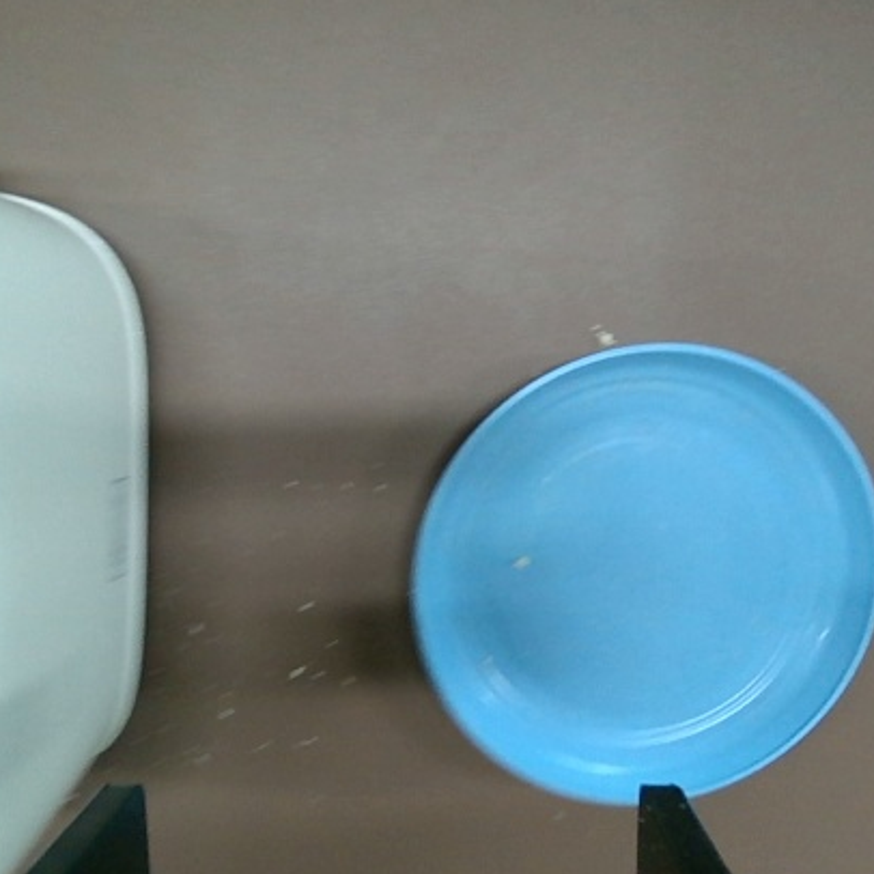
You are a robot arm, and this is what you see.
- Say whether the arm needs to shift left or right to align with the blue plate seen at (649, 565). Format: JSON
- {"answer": "right"}
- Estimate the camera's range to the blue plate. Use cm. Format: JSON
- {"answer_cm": 36.4}
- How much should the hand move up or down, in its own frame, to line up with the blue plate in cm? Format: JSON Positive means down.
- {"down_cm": -1.1}
